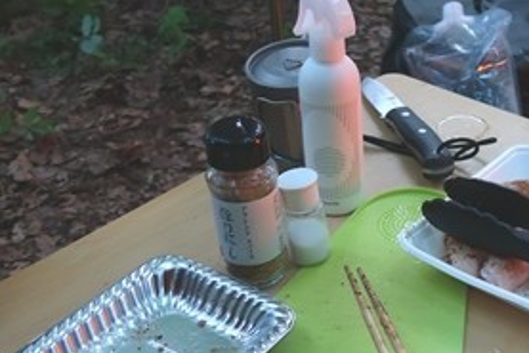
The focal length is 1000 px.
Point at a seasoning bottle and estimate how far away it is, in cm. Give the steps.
Location: (245, 199)
Edges: (232, 117), (260, 287)
Size in pixels = √((260 − 232)² + (287 − 117)²) = 172 px
Physical size ≈ 10.1 cm
Depth = focal length × physical size / size in pixels = 1000 × 10.1 / 172 = 58.7 cm
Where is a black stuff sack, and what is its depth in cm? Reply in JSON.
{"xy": [528, 39], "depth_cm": 108.2}
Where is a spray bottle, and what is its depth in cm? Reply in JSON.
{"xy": [329, 94], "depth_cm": 63.0}
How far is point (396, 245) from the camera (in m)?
0.658
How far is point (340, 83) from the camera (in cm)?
63.0
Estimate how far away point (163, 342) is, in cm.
59.7
